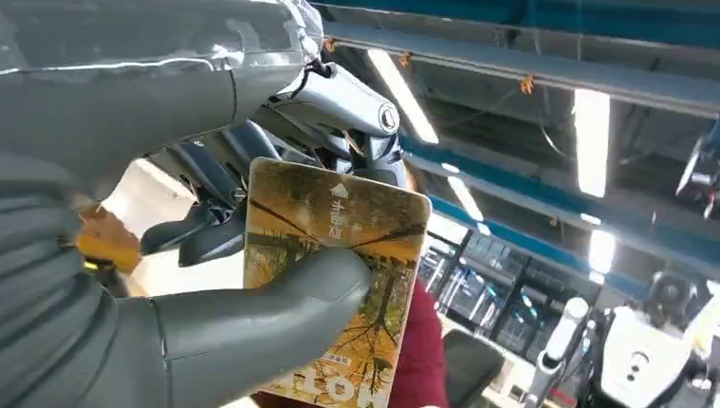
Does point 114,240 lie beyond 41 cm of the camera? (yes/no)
Yes.

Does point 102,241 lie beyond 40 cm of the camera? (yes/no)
Yes.

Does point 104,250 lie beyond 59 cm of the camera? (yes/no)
Yes.

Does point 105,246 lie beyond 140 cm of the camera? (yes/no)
No.

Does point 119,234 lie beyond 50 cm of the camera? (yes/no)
Yes.

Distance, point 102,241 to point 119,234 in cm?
5.0 cm.

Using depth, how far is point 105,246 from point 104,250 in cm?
1.0 cm.

